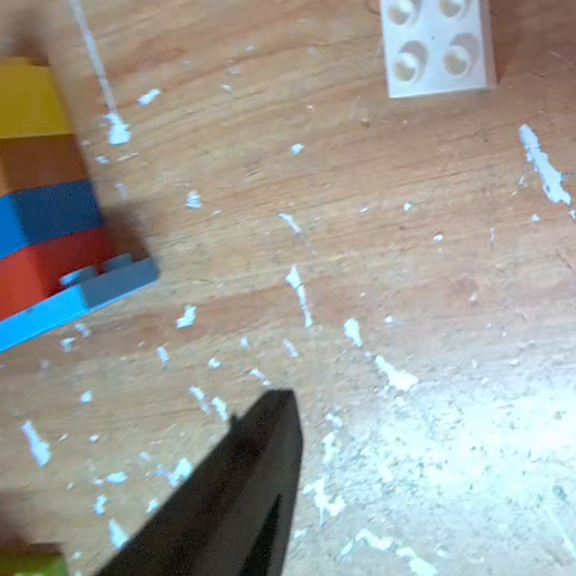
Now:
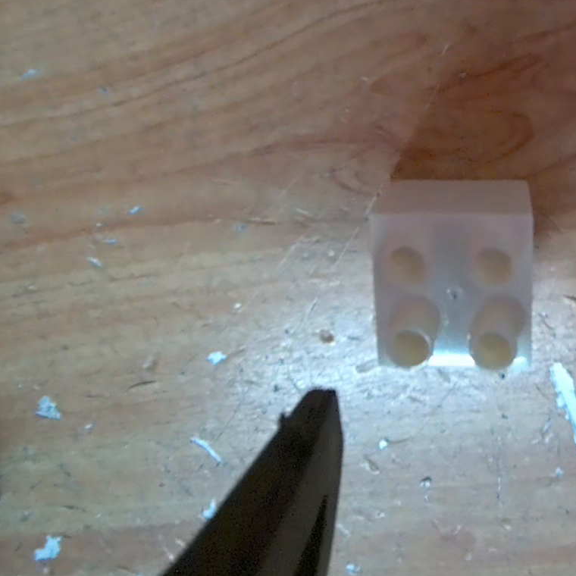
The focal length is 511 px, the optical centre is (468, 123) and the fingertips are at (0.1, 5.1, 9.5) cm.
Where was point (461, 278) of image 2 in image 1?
[436, 25]
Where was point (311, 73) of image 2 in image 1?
out of view
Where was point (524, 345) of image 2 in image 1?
[480, 71]
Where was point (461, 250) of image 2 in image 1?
[435, 4]
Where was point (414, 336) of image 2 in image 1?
[409, 68]
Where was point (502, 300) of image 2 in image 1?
[463, 37]
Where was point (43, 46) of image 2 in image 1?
out of view
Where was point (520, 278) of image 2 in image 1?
[472, 17]
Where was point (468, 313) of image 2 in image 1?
[443, 49]
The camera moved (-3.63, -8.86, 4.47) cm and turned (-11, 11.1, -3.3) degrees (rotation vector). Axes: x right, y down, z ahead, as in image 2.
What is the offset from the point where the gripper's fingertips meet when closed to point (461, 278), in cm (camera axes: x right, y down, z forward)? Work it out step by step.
In image 1: (436, 25)
Lens distortion: small
Without the rotation = (436, 25) rotated by (11, -11.1, 3.3) degrees = (338, -92)
Disparity in y = -92 − 278 = -370 px
Pixels from centre = -92 − 123 = -215 px
Depth = (focal length × move down − pixels from centre × move ahead) ÷ disparity = (511 × (-8.86) − (-215) × 4.47) ÷ (-370) = (-4527.46 − (-961.05)) ÷ (-370) = -3566.41 ÷ (-370) = 9.6 cm
Right of the camera ≈ -0.1 cm
Down from the camera ≈ 2.7 cm
From the fingertips = (right, down, depth) − fingertips = (-0.1, 2.7, 9.6) − (0.1, 5.1, 9.5) = (-0.2, -2.4, 0.1) cm
Would closing now pinch that exact spot? no
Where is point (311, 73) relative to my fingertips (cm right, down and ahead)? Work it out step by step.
In image 1: out of view, so can't triangulate
Depth ≈ 11.6 cm
Right of the camera = (x − centre x) × depth ÷ focal length = (311 − 468) × 11.6 ÷ 511 = -3.6 cm
Down from the camera = (y − centre y) × depth ÷ focal length = (73 − 123) × 11.6 ÷ 511 = -1.1 cm
From the fingertips = (right, down, depth) − fingertips = (-3.6, -1.1, 11.6) − (0.1, 5.1, 9.5) = (-3.7, -6.2, 2.1) cm
Would closing now pinch that exact spot? no
